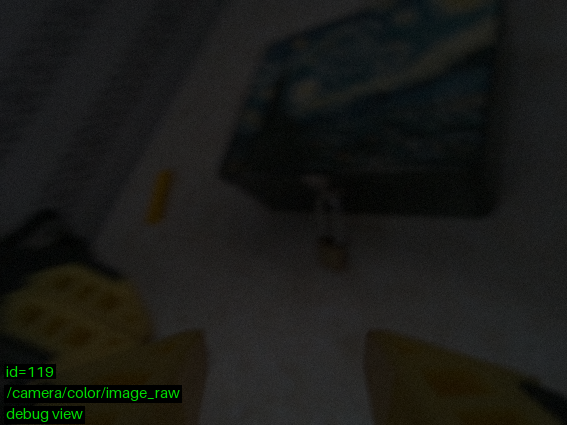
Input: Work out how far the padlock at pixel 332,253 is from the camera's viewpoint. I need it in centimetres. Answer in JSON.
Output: {"answer_cm": 31.5}
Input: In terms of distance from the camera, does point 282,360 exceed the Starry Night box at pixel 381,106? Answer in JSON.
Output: {"answer": true}
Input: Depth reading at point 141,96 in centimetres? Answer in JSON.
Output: {"answer_cm": 71.6}
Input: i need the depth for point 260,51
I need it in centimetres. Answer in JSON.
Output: {"answer_cm": 57.5}
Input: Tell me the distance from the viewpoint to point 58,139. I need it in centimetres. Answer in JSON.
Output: {"answer_cm": 62.8}
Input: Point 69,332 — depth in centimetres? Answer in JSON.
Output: {"answer_cm": 14.8}
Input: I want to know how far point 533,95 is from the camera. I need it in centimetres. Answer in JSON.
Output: {"answer_cm": 28.7}
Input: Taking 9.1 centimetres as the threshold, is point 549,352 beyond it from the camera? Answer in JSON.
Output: {"answer": true}
